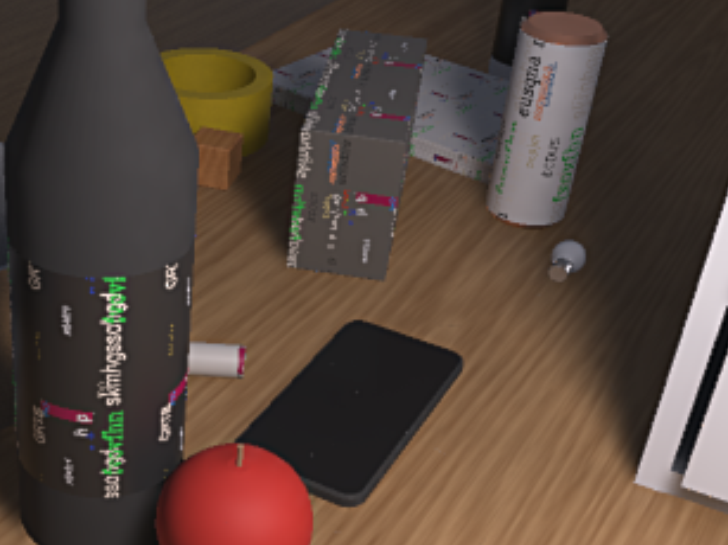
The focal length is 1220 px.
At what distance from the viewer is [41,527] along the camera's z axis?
52.5cm

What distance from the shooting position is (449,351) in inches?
27.52

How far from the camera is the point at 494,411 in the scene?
67.0 centimetres

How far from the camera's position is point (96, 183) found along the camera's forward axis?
435mm

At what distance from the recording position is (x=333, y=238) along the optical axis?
76.2cm

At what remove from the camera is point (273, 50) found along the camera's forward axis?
1.10m

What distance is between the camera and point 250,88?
0.90m

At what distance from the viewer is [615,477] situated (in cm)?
63.4

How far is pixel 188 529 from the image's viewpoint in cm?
49.1
